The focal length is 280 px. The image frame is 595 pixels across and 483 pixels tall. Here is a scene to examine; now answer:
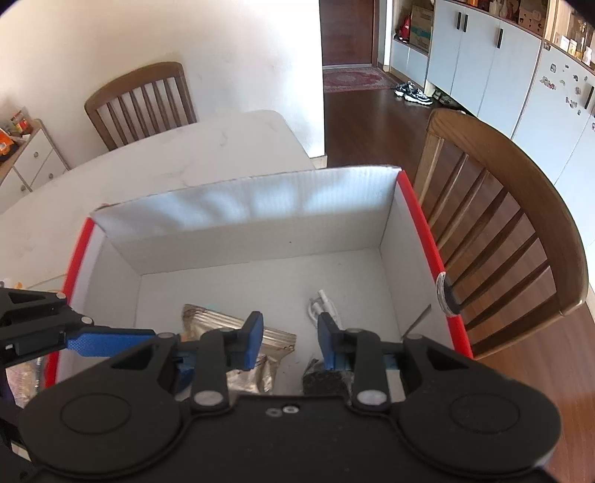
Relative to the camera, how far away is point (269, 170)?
0.36 m

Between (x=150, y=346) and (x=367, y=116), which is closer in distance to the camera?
(x=150, y=346)

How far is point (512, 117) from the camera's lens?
111.2 centimetres

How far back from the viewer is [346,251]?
0.920 ft

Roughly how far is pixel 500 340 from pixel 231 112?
1.22m

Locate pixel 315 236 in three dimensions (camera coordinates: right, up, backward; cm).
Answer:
(2.1, 1.8, -25.7)

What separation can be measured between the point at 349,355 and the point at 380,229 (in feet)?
0.59

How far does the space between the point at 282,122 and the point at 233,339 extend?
0.42 metres

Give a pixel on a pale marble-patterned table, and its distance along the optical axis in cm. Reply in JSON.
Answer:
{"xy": [167, 156], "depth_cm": 41.5}

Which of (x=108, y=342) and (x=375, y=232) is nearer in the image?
(x=108, y=342)

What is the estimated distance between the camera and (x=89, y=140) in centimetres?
93.2

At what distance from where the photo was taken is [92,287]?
195mm

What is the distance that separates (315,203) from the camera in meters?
0.22

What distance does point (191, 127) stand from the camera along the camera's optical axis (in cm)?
46.0

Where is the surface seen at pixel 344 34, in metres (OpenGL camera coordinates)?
(0.509, 2.136, -2.017)

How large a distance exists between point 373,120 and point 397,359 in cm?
201.5

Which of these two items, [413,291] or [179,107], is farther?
[179,107]

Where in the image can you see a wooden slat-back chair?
(521, 208)

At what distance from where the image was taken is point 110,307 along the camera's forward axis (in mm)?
217
